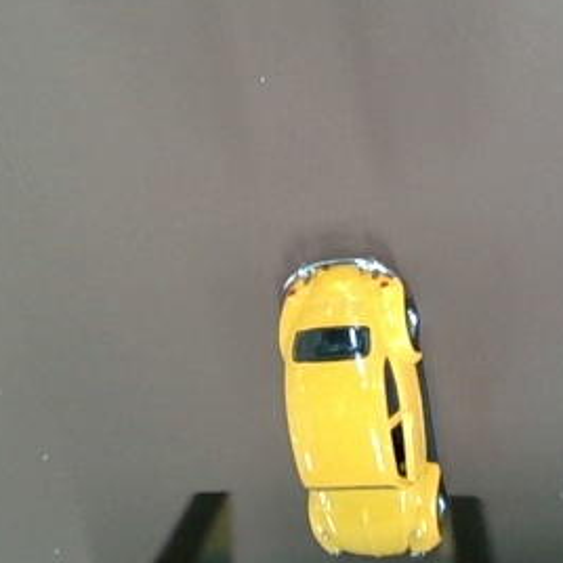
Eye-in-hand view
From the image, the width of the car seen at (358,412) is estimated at 4.6 centimeters.
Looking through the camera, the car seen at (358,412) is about 25.8 centimeters away.
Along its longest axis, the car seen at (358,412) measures 10.2 centimeters.
